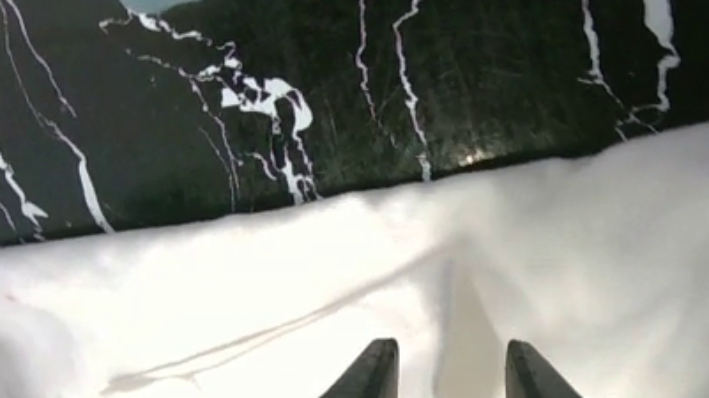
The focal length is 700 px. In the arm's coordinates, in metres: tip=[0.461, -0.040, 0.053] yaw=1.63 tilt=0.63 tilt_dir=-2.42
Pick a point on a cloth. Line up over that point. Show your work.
Cloth: pixel (685, 267)
Spot straight below the gripper: (507, 292)
Gap right in the image ~ 0.043 m
Gap up in the image ~ 0.015 m
Image right, in the arm's axes = (cos(yaw), sin(yaw)) = (cos(1.63), sin(1.63)) = (-0.059, 0.998)
Image up, in the arm's axes = (-sin(yaw), cos(yaw)) = (-0.998, -0.059)
Move = gap right * image right + gap up * image up = 0.043 * (-0.059, 0.998) + 0.015 * (-0.998, -0.059) = (-0.018, 0.042) m
Goal = tip + move = (0.461, -0.040) + (-0.018, 0.042) = (0.443, 0.002) m
Distance to move = sqrt((-0.018)**2 + 0.042**2) = 0.046 m
Lined up already (within 0.02 m)? 0.046 >= 0.02, so no
